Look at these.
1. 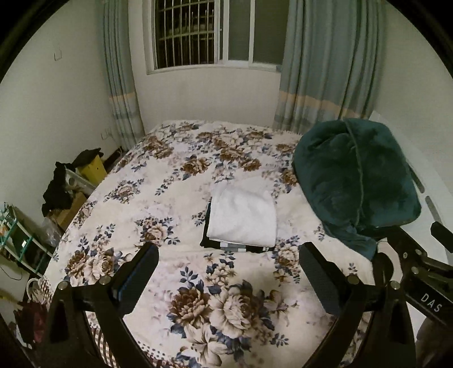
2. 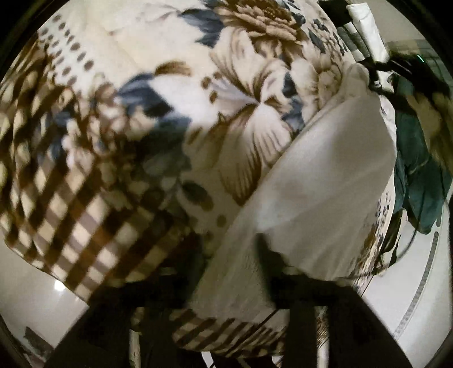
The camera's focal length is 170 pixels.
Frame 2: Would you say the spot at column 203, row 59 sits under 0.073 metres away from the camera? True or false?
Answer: false
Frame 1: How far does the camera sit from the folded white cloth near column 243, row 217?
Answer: I'd say 0.622 metres.
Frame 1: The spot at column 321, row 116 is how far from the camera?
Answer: It's roughly 1.342 metres from the lens.
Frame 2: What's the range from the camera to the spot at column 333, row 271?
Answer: 0.207 metres.
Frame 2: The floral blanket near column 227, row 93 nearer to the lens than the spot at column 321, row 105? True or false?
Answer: true
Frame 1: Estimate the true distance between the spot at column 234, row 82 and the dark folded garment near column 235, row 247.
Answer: Around 1.453 metres.
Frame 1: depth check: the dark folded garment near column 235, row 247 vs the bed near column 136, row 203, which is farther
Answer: the bed
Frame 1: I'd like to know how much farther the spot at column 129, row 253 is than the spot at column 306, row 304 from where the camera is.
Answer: Roughly 0.114 metres farther from the camera.
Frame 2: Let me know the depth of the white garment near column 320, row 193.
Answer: I'd estimate 0.160 metres.
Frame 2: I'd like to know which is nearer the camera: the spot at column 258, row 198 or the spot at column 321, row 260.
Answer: The spot at column 258, row 198 is closest.
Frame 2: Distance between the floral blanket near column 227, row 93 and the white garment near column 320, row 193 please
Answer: Roughly 0.129 metres.
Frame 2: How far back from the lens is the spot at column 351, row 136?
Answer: 0.177 metres from the camera.
